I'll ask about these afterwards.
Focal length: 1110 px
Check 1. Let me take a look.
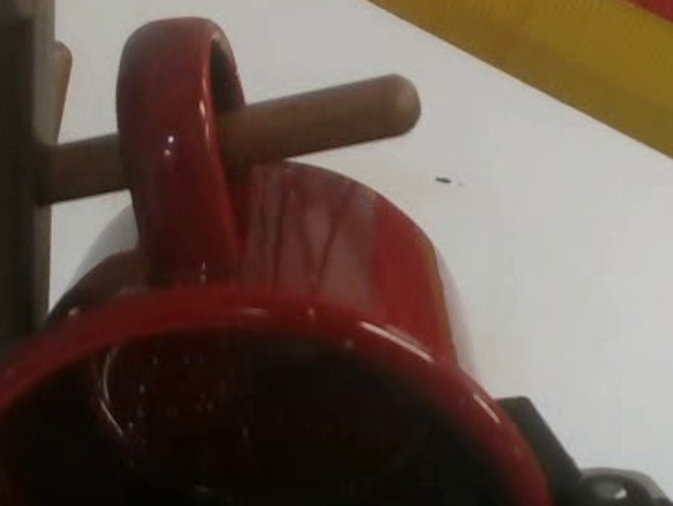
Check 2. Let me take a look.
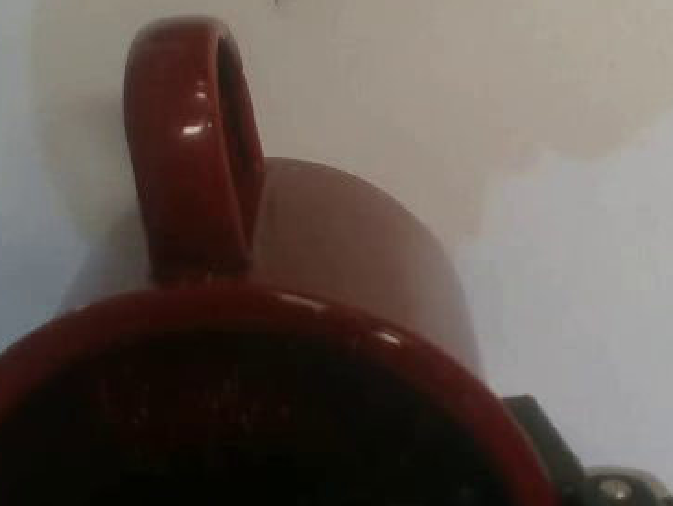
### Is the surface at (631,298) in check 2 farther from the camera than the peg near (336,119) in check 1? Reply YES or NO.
YES

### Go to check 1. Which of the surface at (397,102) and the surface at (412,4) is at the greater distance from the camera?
the surface at (412,4)

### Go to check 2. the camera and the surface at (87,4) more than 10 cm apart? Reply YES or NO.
YES

